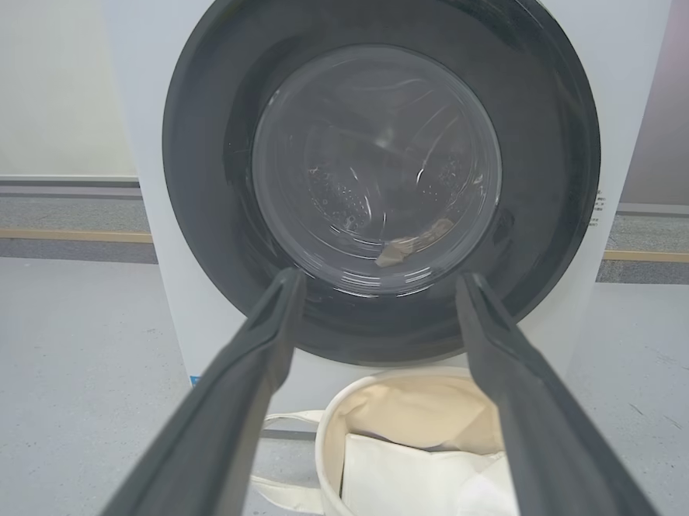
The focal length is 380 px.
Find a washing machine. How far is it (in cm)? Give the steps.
Pixel: (385, 112)
Opposite edges: (141, 190), (621, 190)
Apparent size = 621 - 141 = 480 px
Actual size ≈ 58.3 cm
Distance from the camera = focal length · actual size / apparent size = 380 · 58.3 / 480 = 46.2 cm
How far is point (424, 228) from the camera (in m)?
0.521
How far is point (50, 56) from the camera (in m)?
1.370
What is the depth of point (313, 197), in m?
0.508
